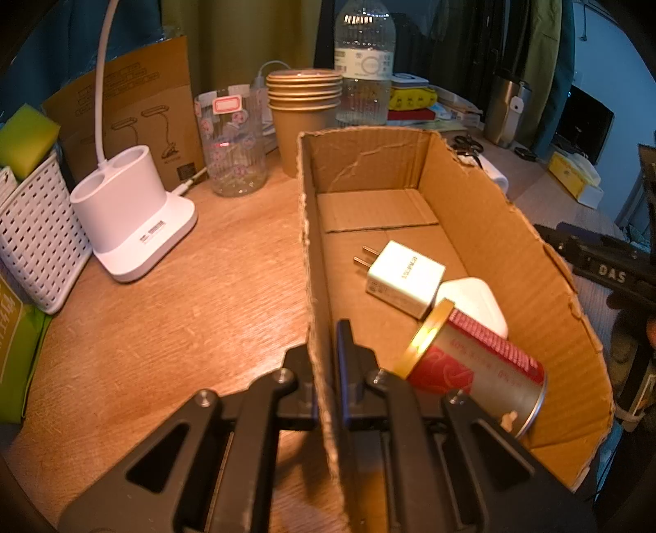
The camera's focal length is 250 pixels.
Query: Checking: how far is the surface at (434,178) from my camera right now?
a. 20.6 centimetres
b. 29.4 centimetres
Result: a.
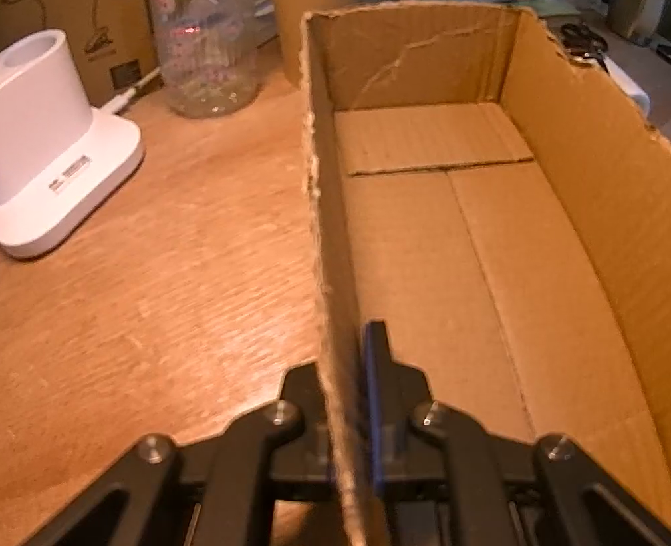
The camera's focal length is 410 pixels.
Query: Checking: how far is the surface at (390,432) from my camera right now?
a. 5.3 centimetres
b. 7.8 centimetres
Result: b.
